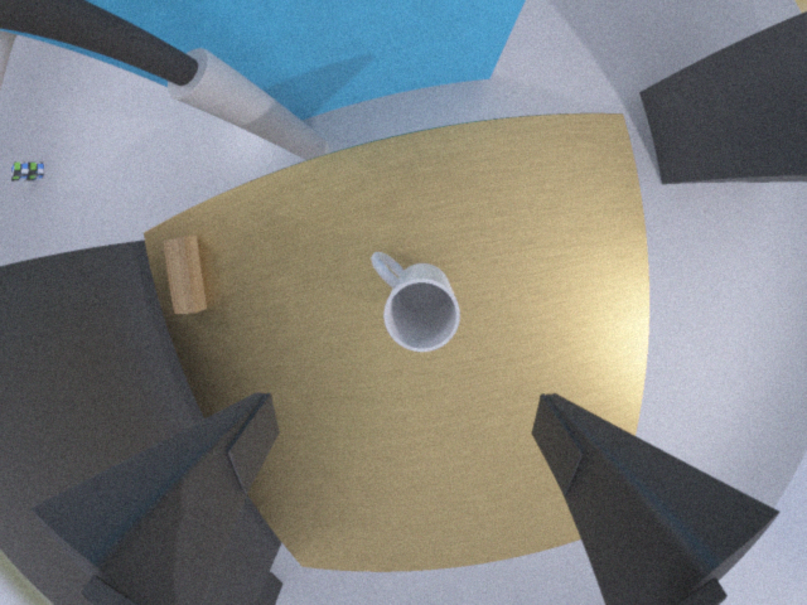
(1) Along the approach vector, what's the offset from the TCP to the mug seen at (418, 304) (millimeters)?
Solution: around 283 millimeters
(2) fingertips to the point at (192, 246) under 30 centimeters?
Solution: nope
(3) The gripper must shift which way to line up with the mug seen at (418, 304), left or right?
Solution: right
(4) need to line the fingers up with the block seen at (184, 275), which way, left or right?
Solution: left
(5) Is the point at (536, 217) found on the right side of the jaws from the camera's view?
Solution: yep
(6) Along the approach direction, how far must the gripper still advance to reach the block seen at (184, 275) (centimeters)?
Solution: around 27.8 centimeters
